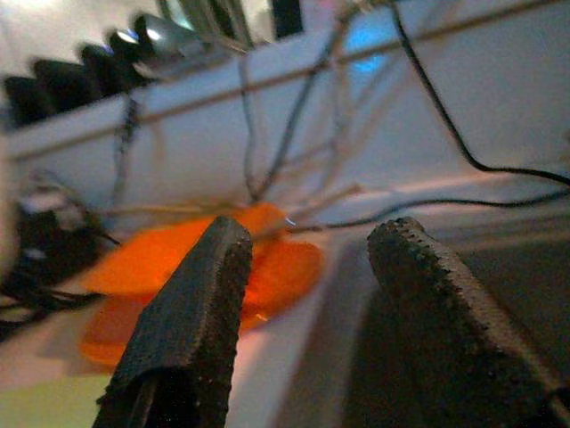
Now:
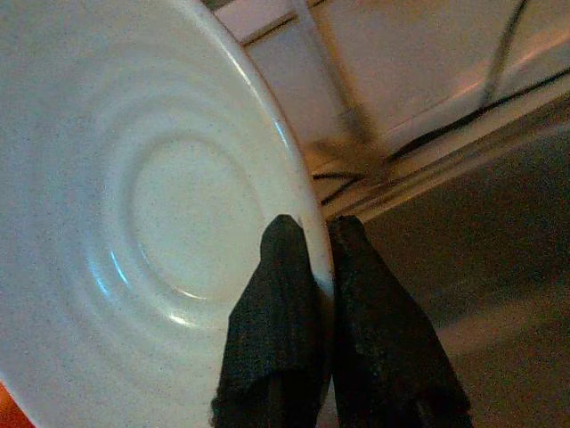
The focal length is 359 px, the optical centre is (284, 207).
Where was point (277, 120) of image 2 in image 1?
moved
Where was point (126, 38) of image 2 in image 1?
out of view
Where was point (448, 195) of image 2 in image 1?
out of view
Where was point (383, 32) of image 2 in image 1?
out of view
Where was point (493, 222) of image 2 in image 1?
out of view
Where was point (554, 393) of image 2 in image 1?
out of view
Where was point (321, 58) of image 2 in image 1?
out of view
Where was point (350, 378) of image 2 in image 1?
on the gripper
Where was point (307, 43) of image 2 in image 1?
out of view
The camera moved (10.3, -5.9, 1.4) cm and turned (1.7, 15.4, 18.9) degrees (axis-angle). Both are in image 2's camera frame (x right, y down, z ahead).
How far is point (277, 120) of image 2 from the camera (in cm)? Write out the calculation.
Same point in image 1: it moved, so can't triangulate
Depth by eye ~ 6.7 cm
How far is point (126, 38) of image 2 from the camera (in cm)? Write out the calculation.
Same point in image 1: out of view, so can't triangulate
Depth by eye ~ 10.7 cm
